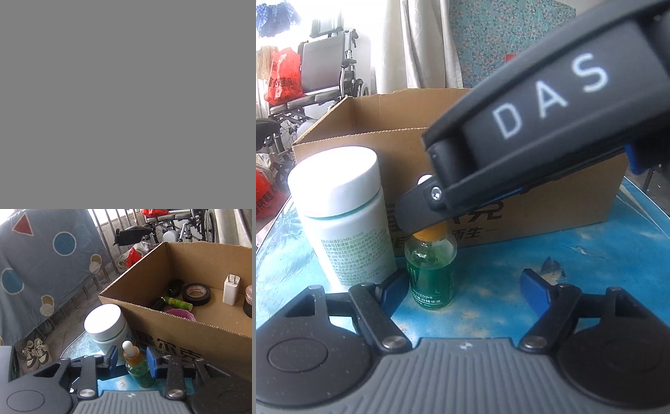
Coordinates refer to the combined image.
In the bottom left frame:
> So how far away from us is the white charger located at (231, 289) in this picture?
The distance between the lens and the white charger located at (231, 289) is 9.7 in.
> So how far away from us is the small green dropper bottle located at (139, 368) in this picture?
The distance between the lens and the small green dropper bottle located at (139, 368) is 5.5 in.
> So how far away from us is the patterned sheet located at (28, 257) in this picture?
The distance between the lens and the patterned sheet located at (28, 257) is 37.6 in.
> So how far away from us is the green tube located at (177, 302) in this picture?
The distance between the lens and the green tube located at (177, 302) is 12.1 in.
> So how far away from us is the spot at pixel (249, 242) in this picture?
The distance between the lens and the spot at pixel (249, 242) is 30.8 in.
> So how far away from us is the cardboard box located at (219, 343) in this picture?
The distance between the lens and the cardboard box located at (219, 343) is 5.2 in.
